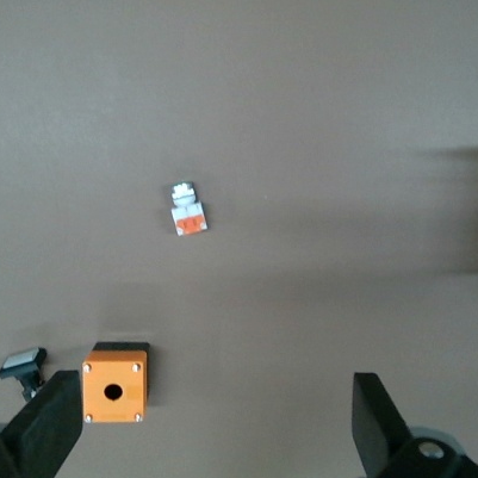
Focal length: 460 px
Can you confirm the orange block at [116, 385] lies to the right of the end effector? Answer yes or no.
No
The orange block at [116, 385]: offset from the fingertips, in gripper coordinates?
5.9 in to the left, 6.7 in down, 15.2 in forward
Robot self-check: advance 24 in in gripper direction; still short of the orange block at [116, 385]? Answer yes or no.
No
